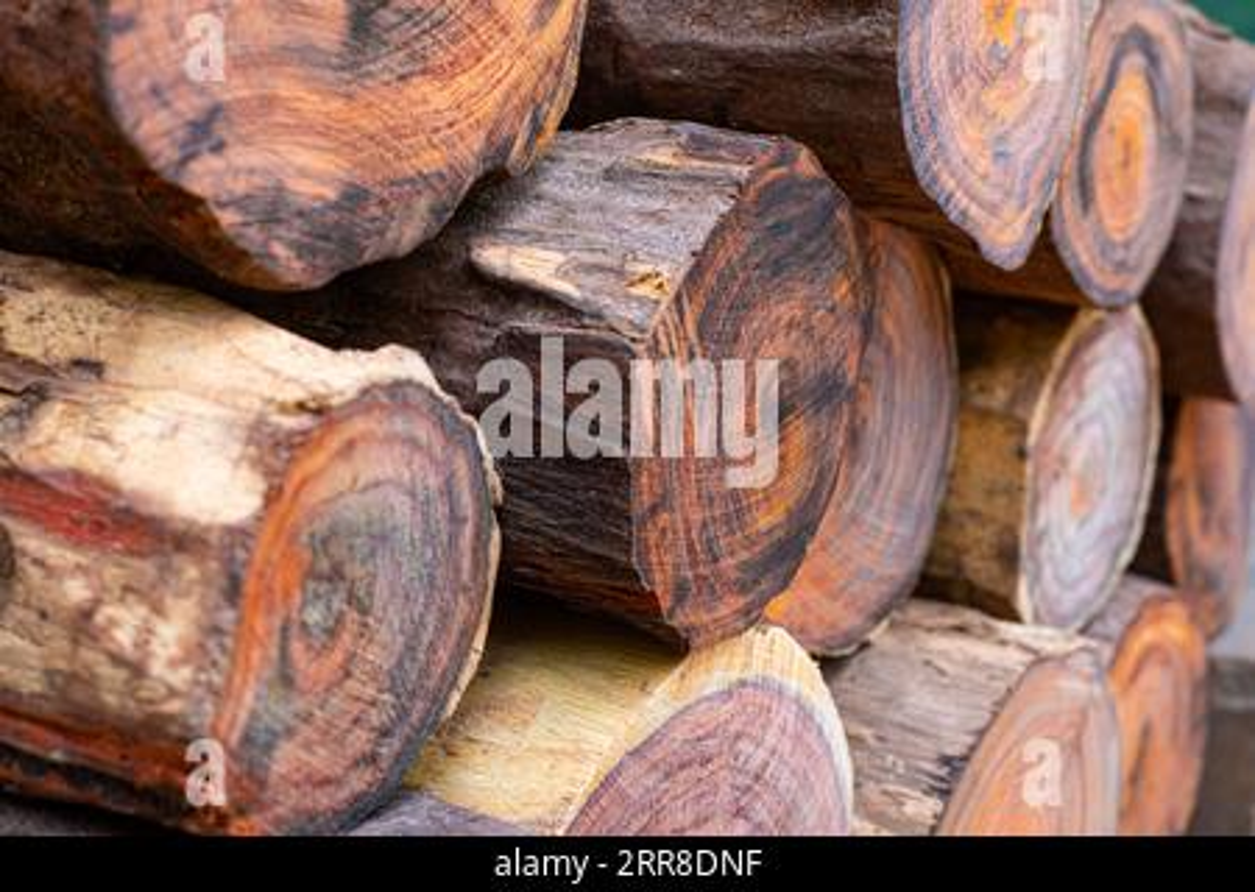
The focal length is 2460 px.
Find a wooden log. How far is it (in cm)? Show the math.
Pixel: (626, 349)
Opposite edges: (531, 177), (776, 589)
Span in pixels = sqrt((776 - 531)^2 + (589 - 177)^2) = 479 px
Real span: about 20.0 cm
Distance = focal length * real span / span in pixels = 2460 * 20.0 / 479 = 102.7 cm
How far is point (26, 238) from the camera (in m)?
0.99
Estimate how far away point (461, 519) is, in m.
0.98
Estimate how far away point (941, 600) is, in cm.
142.0
